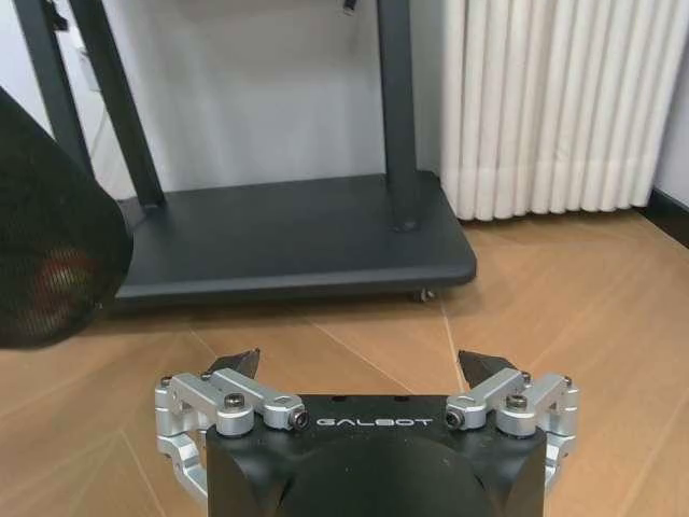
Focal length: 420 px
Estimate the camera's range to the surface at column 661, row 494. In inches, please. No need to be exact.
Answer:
15
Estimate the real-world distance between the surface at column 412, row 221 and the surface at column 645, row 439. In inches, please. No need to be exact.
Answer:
16
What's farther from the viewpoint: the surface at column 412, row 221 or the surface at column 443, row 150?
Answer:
surface at column 443, row 150
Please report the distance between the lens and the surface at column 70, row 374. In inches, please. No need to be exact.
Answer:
23
